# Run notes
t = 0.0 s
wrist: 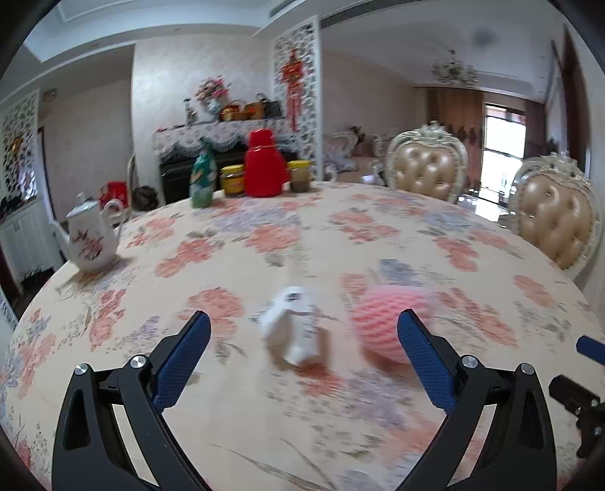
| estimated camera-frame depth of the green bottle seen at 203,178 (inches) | 27 |
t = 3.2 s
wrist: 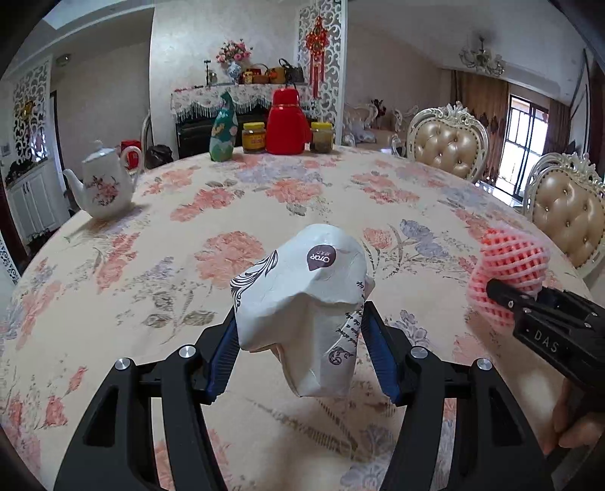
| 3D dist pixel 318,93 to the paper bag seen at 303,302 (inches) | 110 |
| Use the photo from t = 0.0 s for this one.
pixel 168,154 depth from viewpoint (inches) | 75 |
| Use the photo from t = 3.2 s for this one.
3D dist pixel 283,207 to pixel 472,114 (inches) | 227 |
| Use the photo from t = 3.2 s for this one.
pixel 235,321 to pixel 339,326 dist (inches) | 2 |
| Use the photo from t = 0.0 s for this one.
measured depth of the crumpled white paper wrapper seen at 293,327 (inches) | 8 |
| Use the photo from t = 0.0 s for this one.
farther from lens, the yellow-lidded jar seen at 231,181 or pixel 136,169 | pixel 136,169 |
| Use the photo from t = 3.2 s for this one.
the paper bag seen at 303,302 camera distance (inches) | 4 |
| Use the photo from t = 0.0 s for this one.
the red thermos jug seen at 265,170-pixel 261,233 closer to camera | pixel 261,233 |
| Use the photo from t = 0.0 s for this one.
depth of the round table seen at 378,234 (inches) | 19 |
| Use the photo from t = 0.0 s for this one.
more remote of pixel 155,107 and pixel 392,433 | pixel 155,107 |
